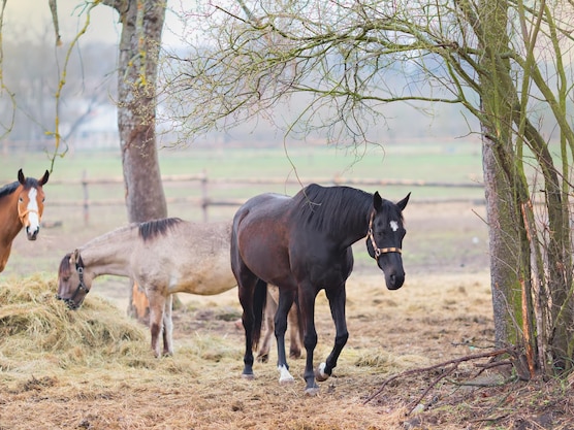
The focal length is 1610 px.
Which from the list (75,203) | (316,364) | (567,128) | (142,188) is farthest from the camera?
(75,203)

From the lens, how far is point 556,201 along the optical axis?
1025cm

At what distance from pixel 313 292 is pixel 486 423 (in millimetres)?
2890

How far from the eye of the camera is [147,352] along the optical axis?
49.6 feet

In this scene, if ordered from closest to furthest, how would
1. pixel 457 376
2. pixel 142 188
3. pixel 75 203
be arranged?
1. pixel 457 376
2. pixel 142 188
3. pixel 75 203

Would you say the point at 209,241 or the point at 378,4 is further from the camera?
the point at 209,241

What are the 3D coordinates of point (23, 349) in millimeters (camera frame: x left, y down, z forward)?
(2332, 1186, 14223)

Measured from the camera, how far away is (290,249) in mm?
12187

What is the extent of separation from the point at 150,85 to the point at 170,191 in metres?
45.0

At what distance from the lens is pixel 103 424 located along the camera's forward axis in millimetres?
10198

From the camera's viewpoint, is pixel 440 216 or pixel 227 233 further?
pixel 440 216

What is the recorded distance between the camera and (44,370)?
13316mm

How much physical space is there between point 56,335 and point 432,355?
3442mm

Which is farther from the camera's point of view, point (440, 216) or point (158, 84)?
point (440, 216)

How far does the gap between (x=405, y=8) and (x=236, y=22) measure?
1.32 metres

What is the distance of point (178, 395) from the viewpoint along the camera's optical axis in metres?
11.8

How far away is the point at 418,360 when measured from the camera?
14029 mm

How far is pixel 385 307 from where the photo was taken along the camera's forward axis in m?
20.1

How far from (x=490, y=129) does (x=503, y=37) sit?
0.85 metres

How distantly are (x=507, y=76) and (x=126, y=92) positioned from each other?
29.1 ft

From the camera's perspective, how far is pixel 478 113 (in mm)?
10091

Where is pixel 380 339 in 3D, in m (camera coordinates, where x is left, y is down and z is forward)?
(-0.95, 1.27, 16.31)

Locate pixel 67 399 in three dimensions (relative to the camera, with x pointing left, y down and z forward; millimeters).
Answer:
(1583, 1334, 11612)
